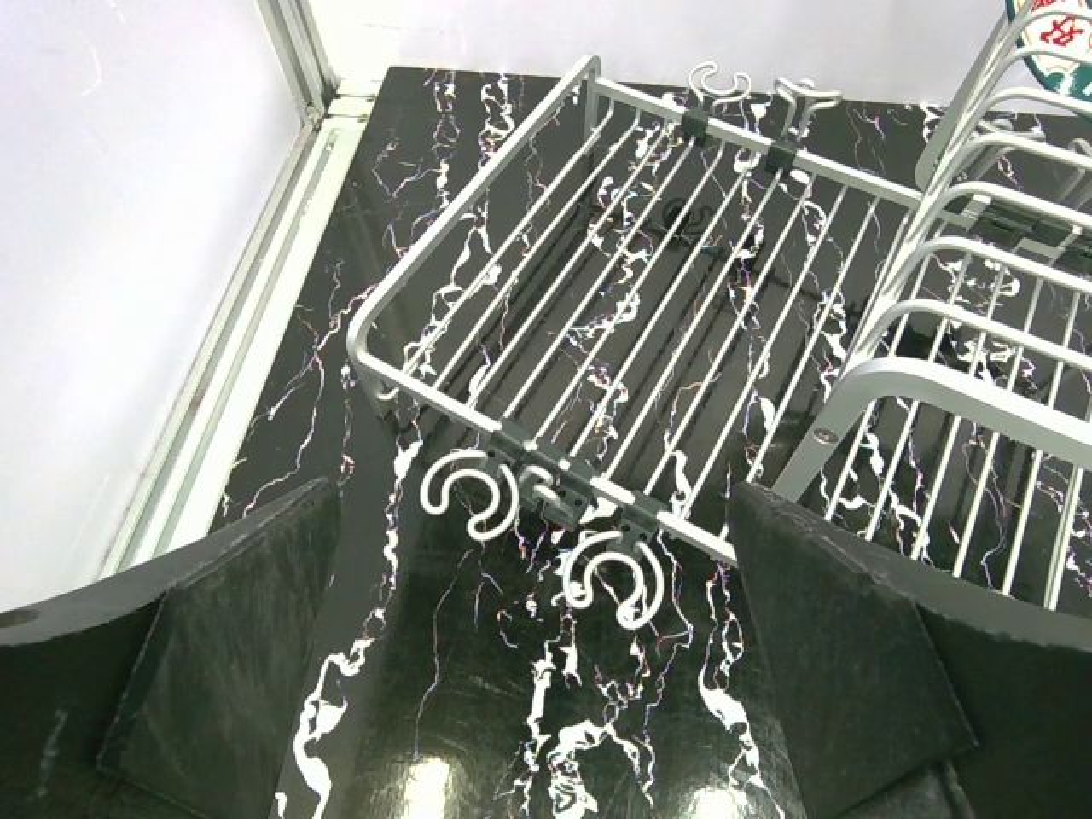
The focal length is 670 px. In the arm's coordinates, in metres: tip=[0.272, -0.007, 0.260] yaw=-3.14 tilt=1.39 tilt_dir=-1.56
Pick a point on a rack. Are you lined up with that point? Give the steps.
Rack: at (695, 256)
Spot straight below the gripper: (550, 677)
Error right in the image: about 0.109 m
Error up in the image: about 0.305 m
Image right, in the arm's axes = (cos(yaw), sin(yaw)) = (cos(-3.14), sin(-3.14)) = (-1.000, -0.002)
Image up, in the arm's axes = (-sin(yaw), cos(yaw)) = (0.002, -1.000)
Move = error right * image right + error up * image up = 0.109 * (-1.000, -0.002) + 0.305 * (0.002, -1.000) = (-0.108, -0.305) m
New position = tip + move = (0.272, -0.007) + (-0.108, -0.305) = (0.164, -0.312) m
Length of the move = sqrt((-0.108)^2 + (-0.305)^2) = 0.324 m
Lined up (within 0.02 m)? 0.324 >= 0.02, so no
